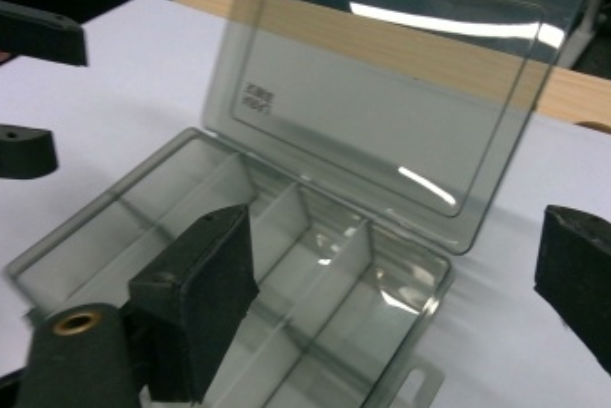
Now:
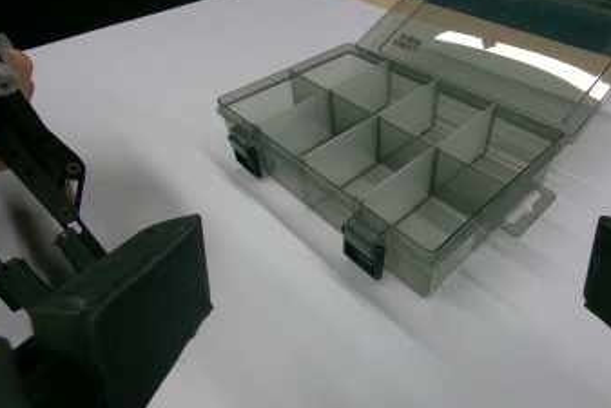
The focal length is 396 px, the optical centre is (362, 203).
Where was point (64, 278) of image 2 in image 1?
out of view
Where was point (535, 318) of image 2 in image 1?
out of view
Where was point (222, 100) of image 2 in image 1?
[10, 269]
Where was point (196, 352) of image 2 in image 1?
out of view
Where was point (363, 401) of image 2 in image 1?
out of view
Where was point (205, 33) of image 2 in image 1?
[40, 103]
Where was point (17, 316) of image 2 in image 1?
out of view
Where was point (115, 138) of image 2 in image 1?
out of view
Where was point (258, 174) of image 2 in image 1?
hidden
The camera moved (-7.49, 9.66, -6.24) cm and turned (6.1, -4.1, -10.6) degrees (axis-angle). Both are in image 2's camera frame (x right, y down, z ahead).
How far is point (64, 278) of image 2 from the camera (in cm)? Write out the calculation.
In image 1: out of view, so can't triangulate
Depth by eye ≈ 22.4 cm
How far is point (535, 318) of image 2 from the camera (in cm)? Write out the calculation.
In image 1: out of view, so can't triangulate
Depth by eye ≈ 19.7 cm
